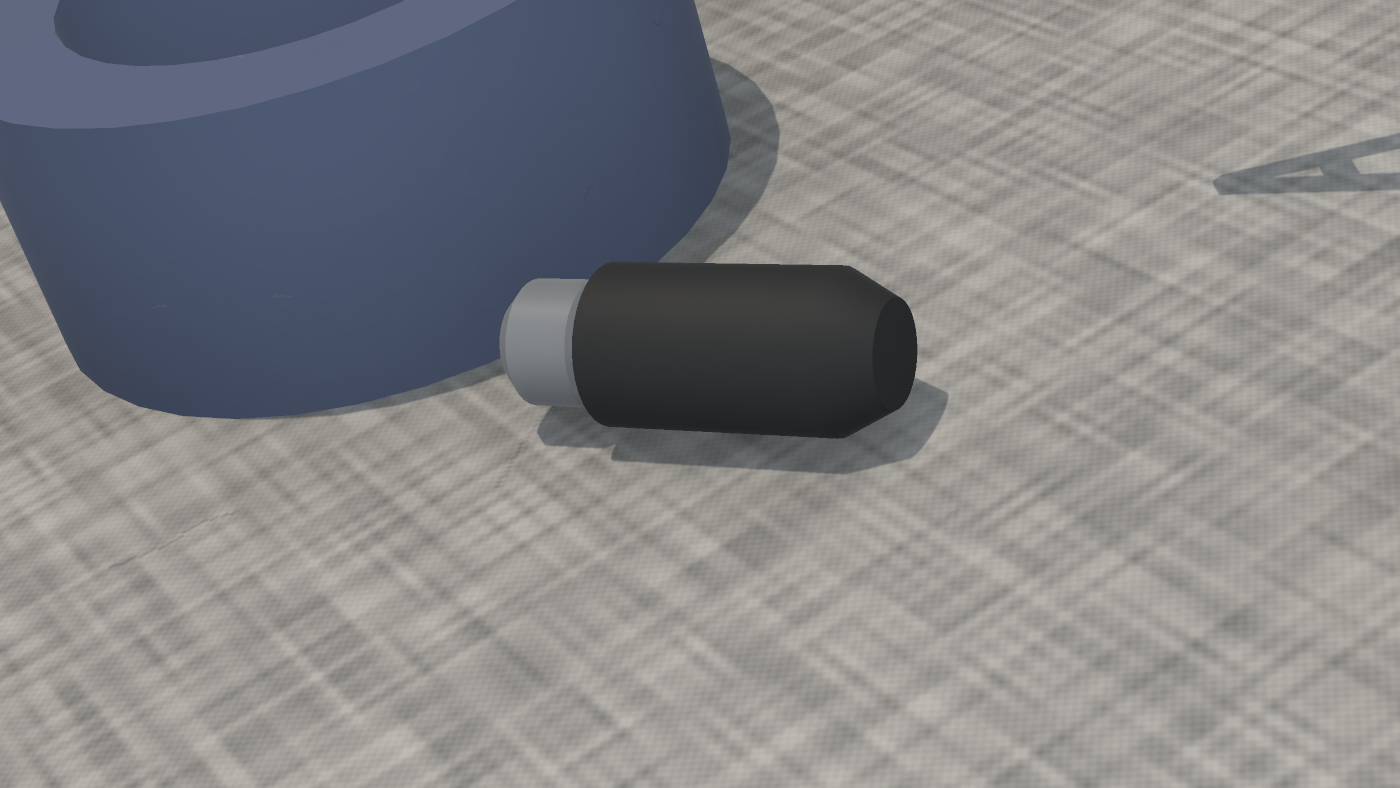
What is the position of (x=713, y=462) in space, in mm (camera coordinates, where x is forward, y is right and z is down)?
(311, 2, 9)

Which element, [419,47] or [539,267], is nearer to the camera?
[419,47]

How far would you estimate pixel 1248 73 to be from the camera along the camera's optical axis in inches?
14.20

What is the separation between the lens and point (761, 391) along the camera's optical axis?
299 mm

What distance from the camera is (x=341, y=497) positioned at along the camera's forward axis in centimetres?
32.6

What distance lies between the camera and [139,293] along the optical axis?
343mm

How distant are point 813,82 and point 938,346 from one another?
0.087m

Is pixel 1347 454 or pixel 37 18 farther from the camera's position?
pixel 37 18

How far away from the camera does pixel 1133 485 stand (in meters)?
0.286

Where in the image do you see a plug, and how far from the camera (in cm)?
(714, 347), 30.1 cm

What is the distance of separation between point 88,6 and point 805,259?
122 mm

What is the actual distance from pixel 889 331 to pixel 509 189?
2.55 inches

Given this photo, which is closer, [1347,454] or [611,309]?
[1347,454]

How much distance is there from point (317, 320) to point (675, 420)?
5.9 centimetres

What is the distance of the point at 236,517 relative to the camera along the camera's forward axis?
1.078ft

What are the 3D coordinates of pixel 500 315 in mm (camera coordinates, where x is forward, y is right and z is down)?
(343, -28, -11)

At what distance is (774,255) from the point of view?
35.1 centimetres

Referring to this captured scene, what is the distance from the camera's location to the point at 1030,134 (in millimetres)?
362
